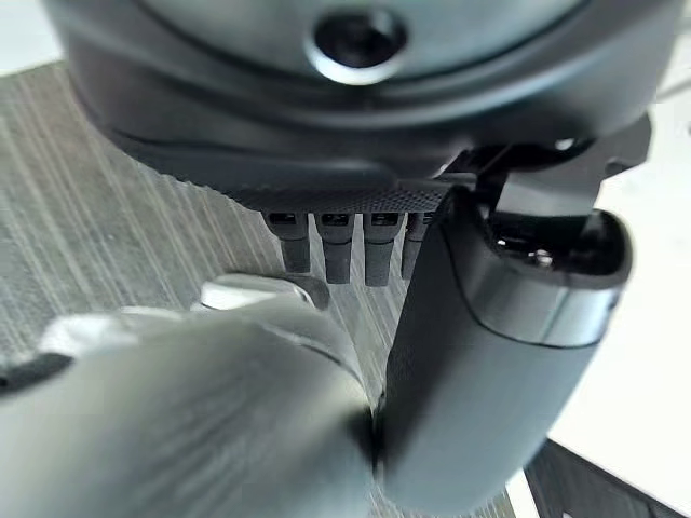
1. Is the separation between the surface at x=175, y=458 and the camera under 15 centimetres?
yes
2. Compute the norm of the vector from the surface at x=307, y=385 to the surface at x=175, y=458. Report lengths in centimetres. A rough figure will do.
approx. 4 centimetres
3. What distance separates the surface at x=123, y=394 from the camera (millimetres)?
approx. 86 millimetres
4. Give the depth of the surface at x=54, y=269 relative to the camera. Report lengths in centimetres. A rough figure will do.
approx. 54 centimetres
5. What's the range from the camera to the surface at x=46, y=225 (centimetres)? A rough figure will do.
approx. 53 centimetres
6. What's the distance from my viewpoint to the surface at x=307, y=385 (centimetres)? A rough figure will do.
approx. 10 centimetres
